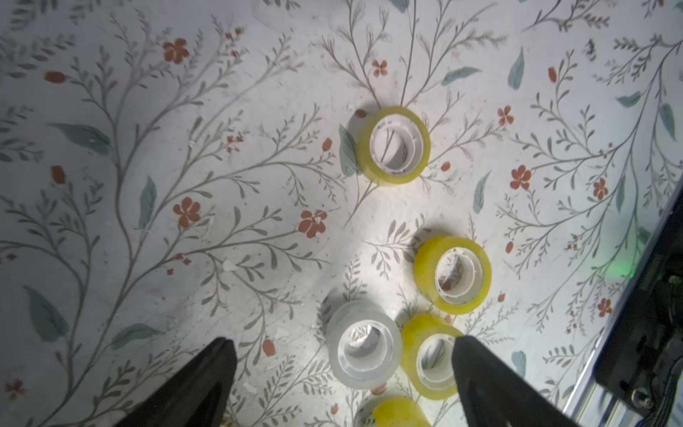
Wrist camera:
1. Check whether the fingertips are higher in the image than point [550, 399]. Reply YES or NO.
YES
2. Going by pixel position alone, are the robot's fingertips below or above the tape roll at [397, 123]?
below
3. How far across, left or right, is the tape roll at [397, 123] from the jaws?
right: 1.4 in
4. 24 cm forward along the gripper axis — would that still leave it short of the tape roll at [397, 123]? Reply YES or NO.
NO
